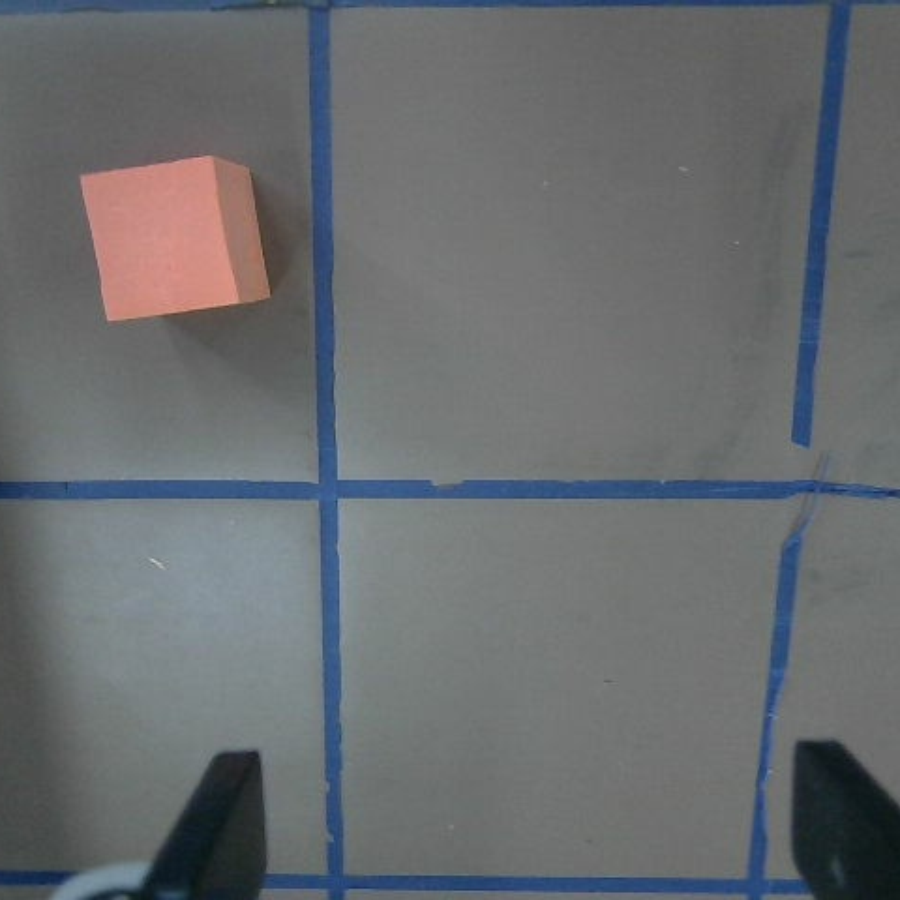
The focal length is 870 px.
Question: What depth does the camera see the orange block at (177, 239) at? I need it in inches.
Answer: 14.6 in

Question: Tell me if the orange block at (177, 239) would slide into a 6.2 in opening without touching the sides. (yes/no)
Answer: yes

